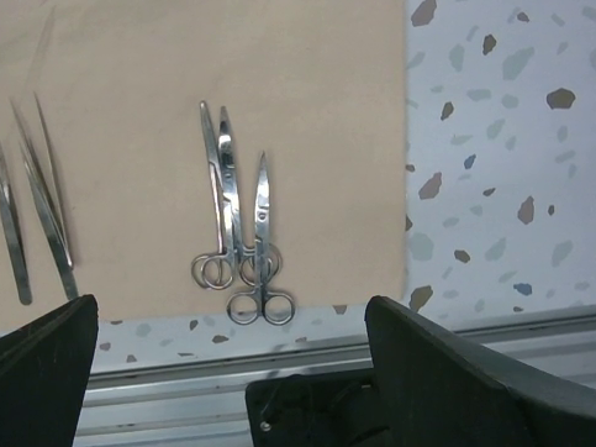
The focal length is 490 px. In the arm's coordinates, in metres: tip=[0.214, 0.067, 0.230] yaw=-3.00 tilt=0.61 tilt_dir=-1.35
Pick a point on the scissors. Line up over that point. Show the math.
Scissors: at (257, 294)
Spot straight below the gripper: (251, 194)
Error right in the image ≈ 0.005 m
Error up in the image ≈ -0.079 m
Image right, in the arm's axes = (cos(yaw), sin(yaw)) = (cos(-3.00), sin(-3.00)) = (-0.990, -0.141)
Image up, in the arm's axes = (-sin(yaw), cos(yaw)) = (0.141, -0.990)
Move = error right × image right + error up × image up = 0.005 × (-0.990, -0.141) + (-0.079) × (0.141, -0.990) = (-0.016, 0.078) m
New position = tip + move = (0.214, 0.067) + (-0.016, 0.078) = (0.198, 0.145) m
Distance to move = √((-0.016)² + 0.078²) = 0.080 m
Lined up before the move (within 0.02 m)? 0.080 ≥ 0.02, so no
